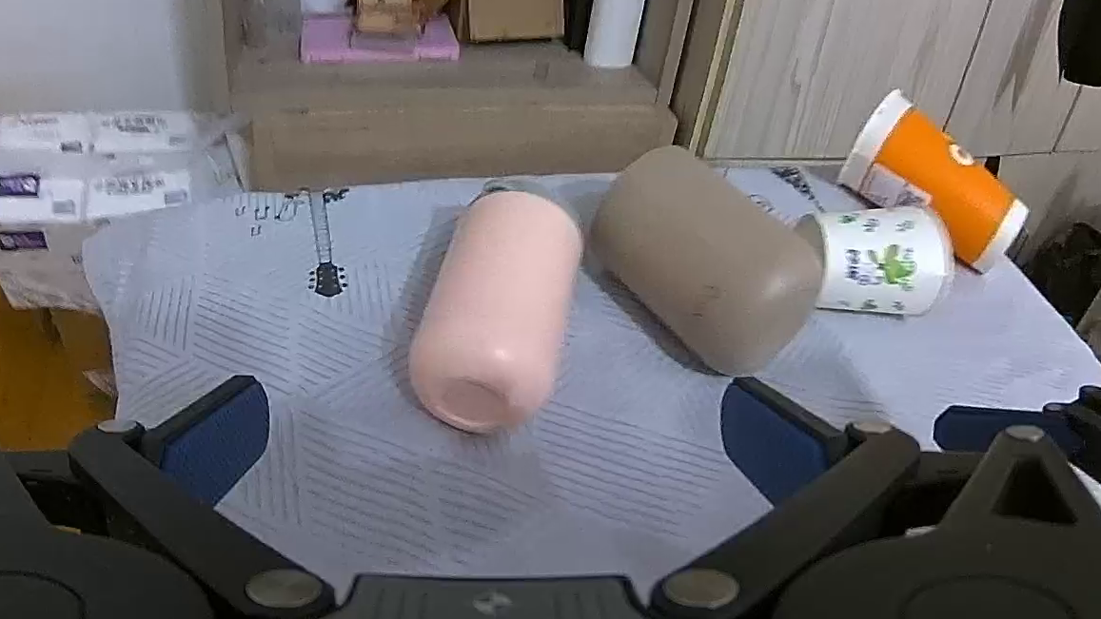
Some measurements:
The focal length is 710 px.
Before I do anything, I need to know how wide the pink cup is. 2.3 inches
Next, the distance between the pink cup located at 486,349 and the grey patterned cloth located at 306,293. 4.8 inches
